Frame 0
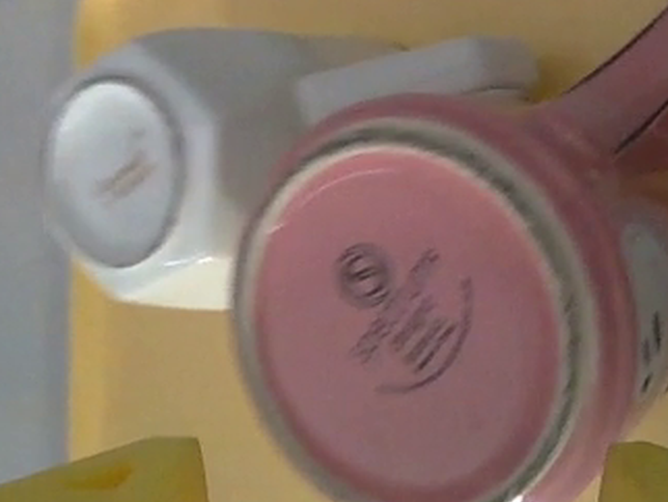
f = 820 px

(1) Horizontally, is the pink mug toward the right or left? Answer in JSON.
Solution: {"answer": "right"}
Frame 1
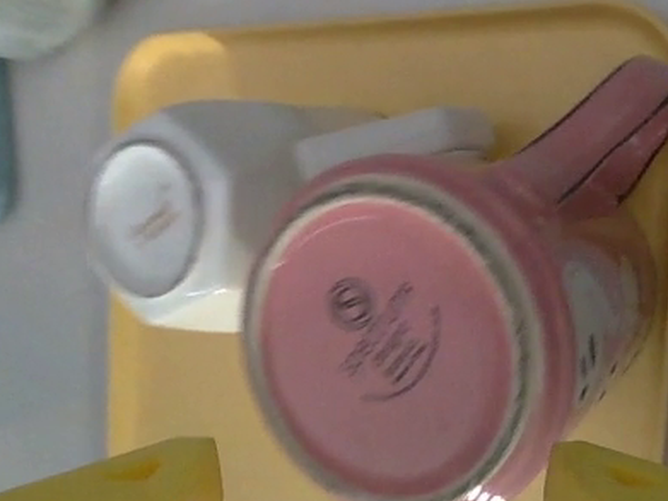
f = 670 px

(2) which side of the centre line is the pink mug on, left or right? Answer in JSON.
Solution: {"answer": "right"}
